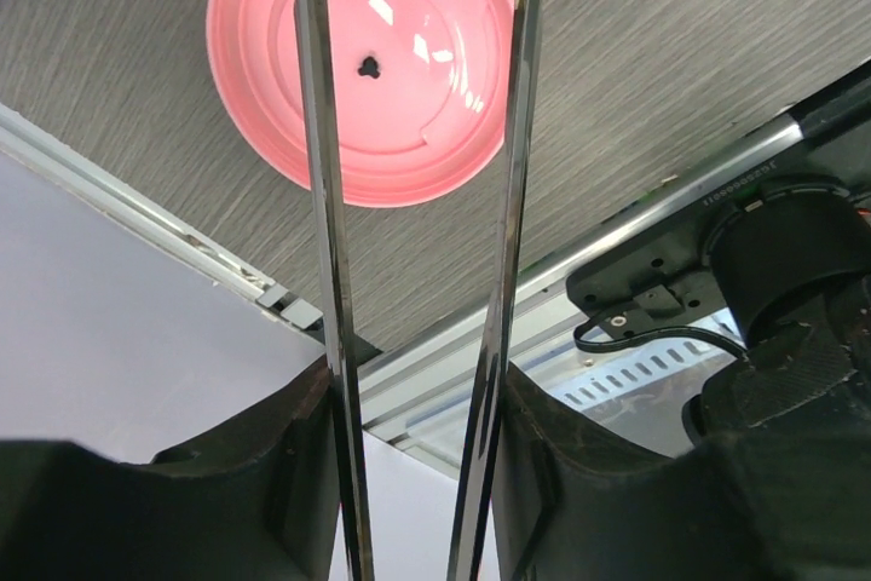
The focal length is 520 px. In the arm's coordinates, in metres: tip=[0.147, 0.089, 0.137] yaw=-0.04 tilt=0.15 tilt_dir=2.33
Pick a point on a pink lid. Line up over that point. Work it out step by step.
Pink lid: at (419, 49)
Spot straight below the gripper: (446, 151)
Gap right in the image ≈ -0.013 m
Gap up in the image ≈ 0.042 m
Image right, in the arm's axes = (cos(yaw), sin(yaw)) = (cos(-0.04), sin(-0.04)) = (0.999, -0.040)
Image up, in the arm's axes = (-sin(yaw), cos(yaw)) = (0.040, 0.999)
Move = gap right × image right + gap up × image up = -0.013 × (0.999, -0.040) + 0.042 × (0.040, 0.999) = (-0.011, 0.042) m
New position = tip + move = (0.147, 0.089) + (-0.011, 0.042) = (0.136, 0.131) m
Length of the move = √((-0.011)² + 0.042²) = 0.043 m
Lined up before the move (within 0.02 m)? 0.043 ≥ 0.02, so no
